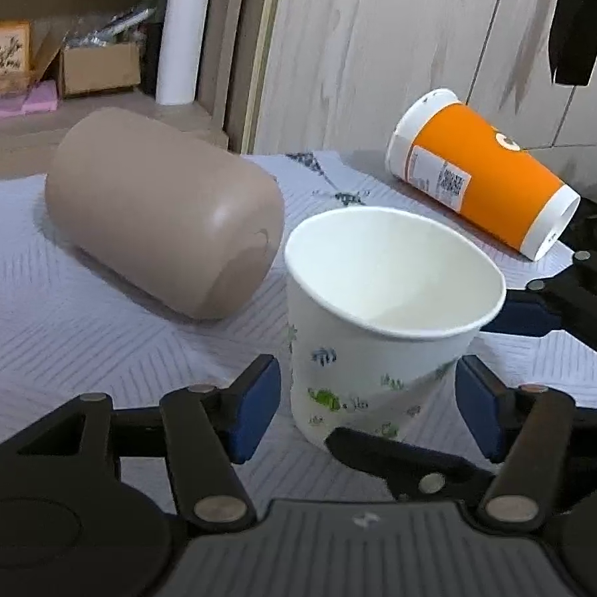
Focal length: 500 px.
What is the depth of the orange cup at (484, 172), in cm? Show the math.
Physical span ≈ 6.7 cm
Edges: (453, 211), (510, 140)
Span in pixels = √((510 − 453)² + (211 − 140)²) = 91 px
Distance = focal length × physical span ÷ span in pixels = 500 × 6.7 ÷ 91 = 36.8 cm
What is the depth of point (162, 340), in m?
0.207
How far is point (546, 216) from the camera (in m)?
0.320
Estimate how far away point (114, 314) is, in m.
0.211
